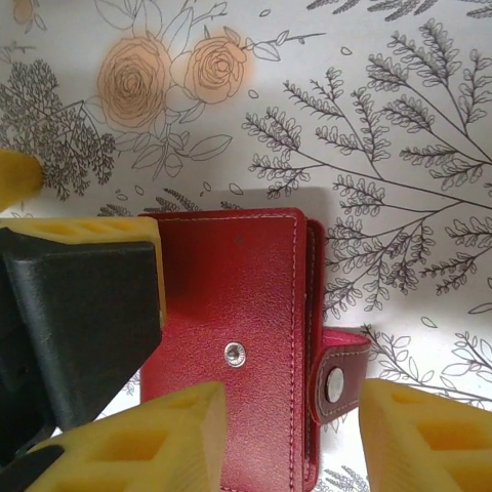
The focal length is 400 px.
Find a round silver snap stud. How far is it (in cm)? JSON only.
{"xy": [336, 376], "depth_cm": 12.5}
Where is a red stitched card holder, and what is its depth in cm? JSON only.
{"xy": [245, 269], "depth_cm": 13.9}
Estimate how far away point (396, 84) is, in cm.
13.5
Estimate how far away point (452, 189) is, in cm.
13.1
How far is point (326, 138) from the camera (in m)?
0.144
